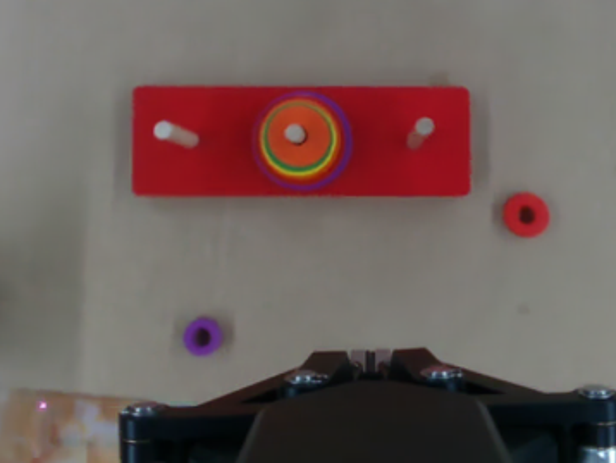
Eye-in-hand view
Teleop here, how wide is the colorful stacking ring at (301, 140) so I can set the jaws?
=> 4.9 centimetres
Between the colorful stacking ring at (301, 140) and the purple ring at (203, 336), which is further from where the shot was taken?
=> the purple ring
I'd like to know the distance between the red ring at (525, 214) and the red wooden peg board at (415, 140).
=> 8.3 centimetres
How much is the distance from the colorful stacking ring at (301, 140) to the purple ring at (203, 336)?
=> 13.3 centimetres
